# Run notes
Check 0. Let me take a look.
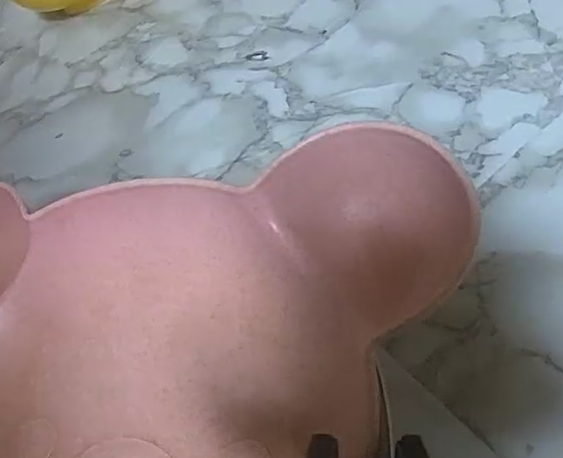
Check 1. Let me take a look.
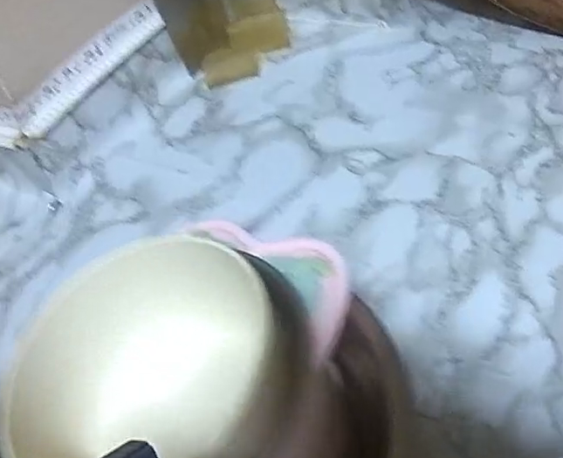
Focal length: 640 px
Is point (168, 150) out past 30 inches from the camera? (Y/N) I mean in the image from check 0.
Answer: N
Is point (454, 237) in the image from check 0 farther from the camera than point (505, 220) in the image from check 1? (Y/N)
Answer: N
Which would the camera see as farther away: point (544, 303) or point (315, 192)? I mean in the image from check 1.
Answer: point (315, 192)
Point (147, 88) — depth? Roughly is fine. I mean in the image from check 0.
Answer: 15 inches
